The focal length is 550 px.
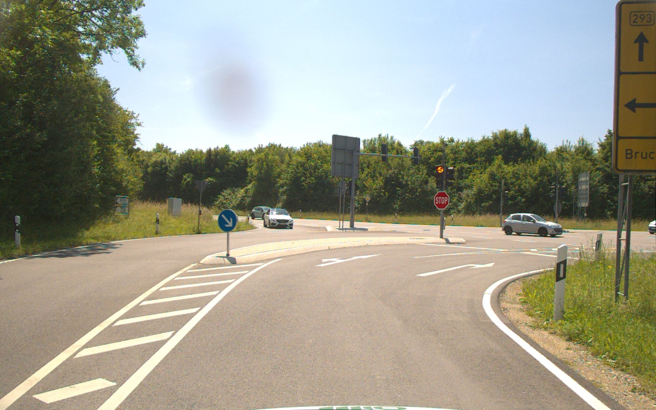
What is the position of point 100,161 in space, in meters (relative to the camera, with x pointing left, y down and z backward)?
(12.17, -1.99, -28.81)

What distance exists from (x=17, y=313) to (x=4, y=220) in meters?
15.2

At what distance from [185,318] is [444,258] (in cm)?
1103

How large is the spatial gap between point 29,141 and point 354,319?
1865 centimetres

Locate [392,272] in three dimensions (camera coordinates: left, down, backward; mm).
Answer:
(-1353, 1558, -12698)

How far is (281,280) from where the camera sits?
434 inches

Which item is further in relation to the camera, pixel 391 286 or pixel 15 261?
pixel 15 261

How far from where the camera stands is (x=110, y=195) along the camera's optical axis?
3096cm

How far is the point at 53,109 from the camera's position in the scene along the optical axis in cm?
2116

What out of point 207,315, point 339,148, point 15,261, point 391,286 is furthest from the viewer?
point 339,148

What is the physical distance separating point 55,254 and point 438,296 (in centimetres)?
1153

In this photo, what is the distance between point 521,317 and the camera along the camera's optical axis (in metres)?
7.86

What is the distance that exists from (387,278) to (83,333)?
21.8 feet

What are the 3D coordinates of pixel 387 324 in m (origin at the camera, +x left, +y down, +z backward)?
(-0.69, 1.49, -7.07)

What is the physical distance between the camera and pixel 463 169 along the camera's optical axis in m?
75.2

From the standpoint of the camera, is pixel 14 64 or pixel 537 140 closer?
pixel 14 64

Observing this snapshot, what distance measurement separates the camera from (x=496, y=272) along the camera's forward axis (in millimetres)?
13494

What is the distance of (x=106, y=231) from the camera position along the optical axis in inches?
1018

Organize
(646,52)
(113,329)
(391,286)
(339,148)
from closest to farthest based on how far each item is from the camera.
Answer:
(113,329)
(646,52)
(391,286)
(339,148)

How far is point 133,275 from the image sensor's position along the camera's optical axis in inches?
453

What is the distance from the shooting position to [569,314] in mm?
7295

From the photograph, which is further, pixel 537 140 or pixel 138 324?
pixel 537 140

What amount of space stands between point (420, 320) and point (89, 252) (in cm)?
1258
